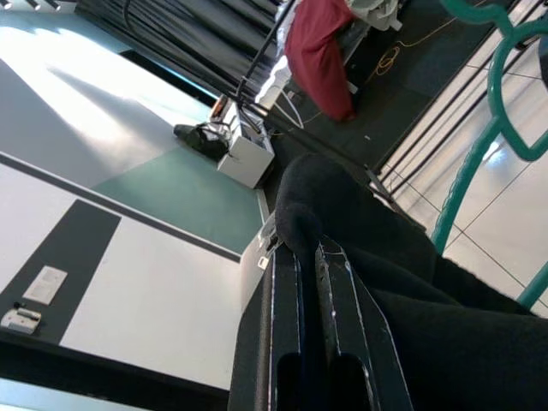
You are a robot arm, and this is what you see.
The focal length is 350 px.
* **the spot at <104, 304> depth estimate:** 108.8 centimetres.
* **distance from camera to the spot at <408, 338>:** 8.0 centimetres.
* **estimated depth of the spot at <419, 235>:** 13.6 centimetres.
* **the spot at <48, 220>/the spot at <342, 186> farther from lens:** The spot at <48, 220>.
